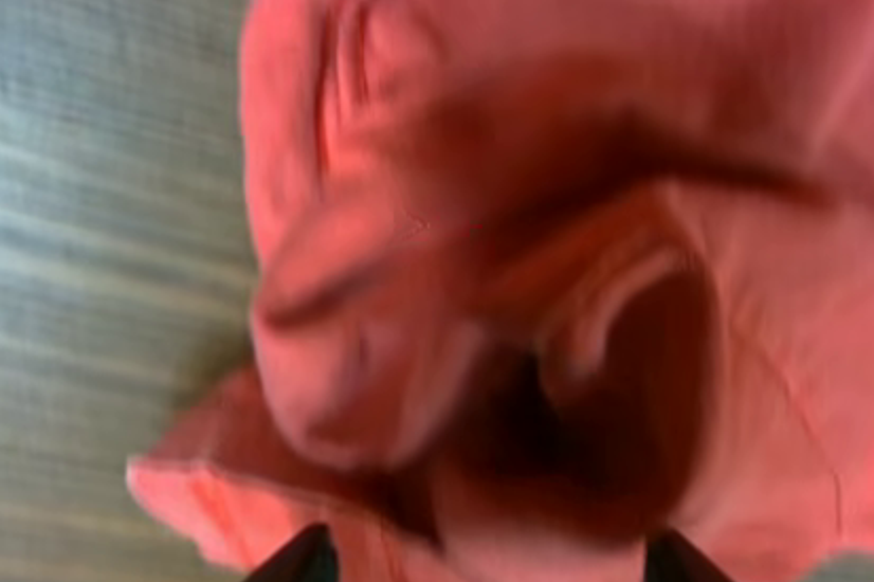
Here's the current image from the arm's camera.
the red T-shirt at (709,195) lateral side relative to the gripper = right
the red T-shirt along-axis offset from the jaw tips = 2 inches
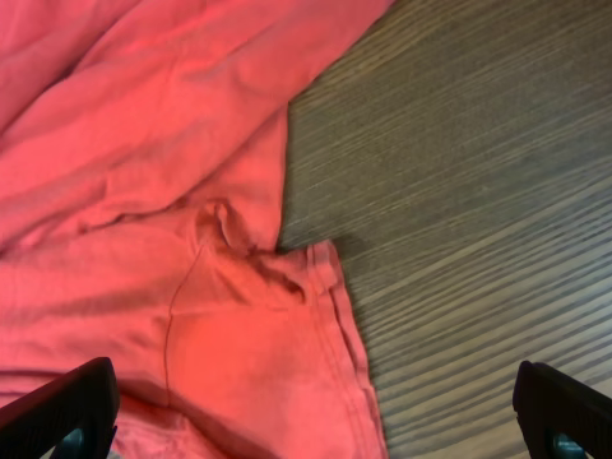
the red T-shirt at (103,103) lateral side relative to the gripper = left
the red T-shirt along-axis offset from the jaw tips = 8 inches
